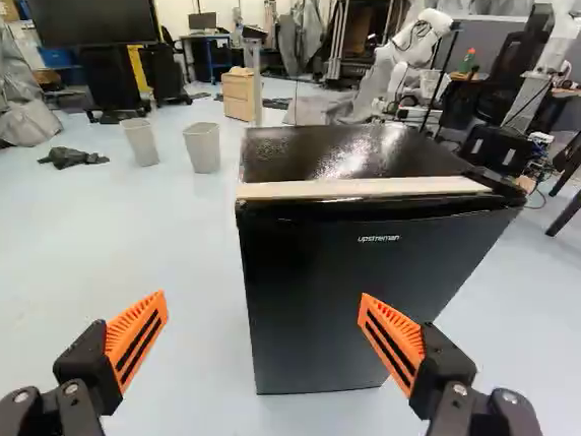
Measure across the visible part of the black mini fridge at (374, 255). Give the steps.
Actual span ~ 46.5 cm
Edge pixels: (242, 262), (490, 249)
Span in pixels = sqrt((490 - 242)**2 + (262 - 249)**2) = 248 px
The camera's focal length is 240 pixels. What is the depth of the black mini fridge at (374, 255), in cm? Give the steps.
Distance from the camera = focal length * actual span / span in pixels = 240 * 46.5 / 248 = 45.0 cm
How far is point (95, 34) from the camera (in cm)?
289.1
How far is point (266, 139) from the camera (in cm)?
59.7
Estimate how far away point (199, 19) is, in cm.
511.7
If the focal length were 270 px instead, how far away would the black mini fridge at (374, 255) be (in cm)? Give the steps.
Distance from the camera = focal length * actual span / span in pixels = 270 * 46.5 / 248 = 50.6 cm
